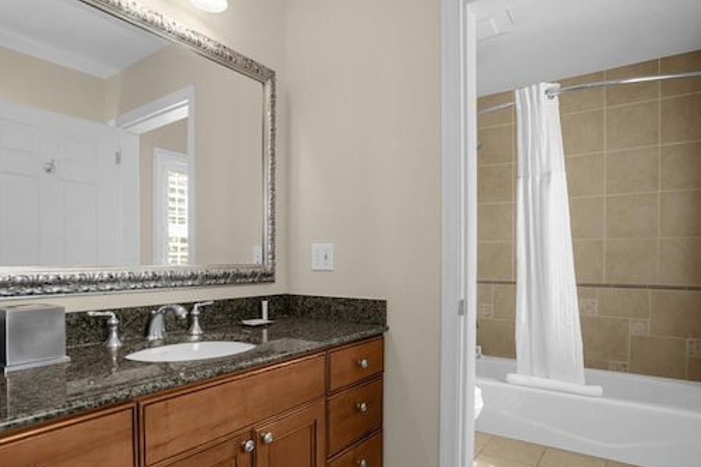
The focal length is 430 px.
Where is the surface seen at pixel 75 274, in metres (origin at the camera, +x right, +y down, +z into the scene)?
(-0.83, 0.12, 1.25)

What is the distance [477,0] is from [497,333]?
262 cm

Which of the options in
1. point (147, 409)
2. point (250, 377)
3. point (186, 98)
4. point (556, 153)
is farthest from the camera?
point (556, 153)

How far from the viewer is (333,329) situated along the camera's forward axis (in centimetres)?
164

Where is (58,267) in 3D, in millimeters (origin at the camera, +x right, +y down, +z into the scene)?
(-860, 100, 1225)

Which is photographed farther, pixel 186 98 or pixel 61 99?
pixel 186 98

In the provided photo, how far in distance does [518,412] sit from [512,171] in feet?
6.04

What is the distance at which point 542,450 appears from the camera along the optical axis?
8.13 ft

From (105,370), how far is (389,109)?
136 cm

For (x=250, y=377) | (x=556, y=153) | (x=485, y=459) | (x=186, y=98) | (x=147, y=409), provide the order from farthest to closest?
(x=556, y=153) > (x=485, y=459) > (x=186, y=98) > (x=250, y=377) > (x=147, y=409)

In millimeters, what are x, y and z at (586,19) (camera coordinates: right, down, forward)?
(1250, -1139, 2477)

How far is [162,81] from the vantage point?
1546 millimetres

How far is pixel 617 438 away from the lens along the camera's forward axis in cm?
238

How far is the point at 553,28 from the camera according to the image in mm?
2565

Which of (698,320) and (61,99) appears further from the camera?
(698,320)

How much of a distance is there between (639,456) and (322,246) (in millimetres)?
2024

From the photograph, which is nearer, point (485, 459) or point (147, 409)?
point (147, 409)

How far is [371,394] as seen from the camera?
165cm

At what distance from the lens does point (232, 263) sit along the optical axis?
1787mm

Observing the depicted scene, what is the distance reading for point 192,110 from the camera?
166 centimetres

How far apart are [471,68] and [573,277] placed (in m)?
1.69

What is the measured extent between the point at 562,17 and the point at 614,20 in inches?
12.3

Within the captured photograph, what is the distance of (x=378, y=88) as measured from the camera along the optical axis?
1810 mm
